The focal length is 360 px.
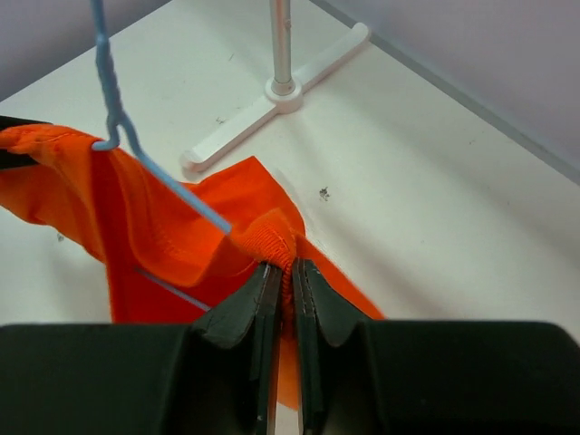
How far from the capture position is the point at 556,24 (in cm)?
40.8

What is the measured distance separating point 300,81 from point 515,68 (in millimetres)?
292

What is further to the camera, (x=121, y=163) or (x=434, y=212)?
(x=434, y=212)

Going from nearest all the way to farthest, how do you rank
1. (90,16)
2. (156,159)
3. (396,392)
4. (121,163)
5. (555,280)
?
(396,392) → (121,163) → (555,280) → (156,159) → (90,16)

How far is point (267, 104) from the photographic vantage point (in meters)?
0.52

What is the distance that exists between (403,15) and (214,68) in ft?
1.02

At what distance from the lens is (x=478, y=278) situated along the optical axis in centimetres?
42.7

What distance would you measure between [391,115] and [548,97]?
20.1 cm

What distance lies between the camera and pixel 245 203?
445mm

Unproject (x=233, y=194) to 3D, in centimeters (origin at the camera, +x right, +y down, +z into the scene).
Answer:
(-6.7, -2.7, 44.8)

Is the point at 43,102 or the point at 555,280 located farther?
the point at 43,102

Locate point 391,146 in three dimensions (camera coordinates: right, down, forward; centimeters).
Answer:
(14.8, -9.9, 50.8)

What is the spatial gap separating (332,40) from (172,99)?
0.28 meters

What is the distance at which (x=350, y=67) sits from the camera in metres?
0.57

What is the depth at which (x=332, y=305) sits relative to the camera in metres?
0.09

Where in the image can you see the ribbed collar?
(276, 243)

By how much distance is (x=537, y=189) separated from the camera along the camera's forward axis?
18.58 inches

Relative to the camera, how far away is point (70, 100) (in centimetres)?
56.5
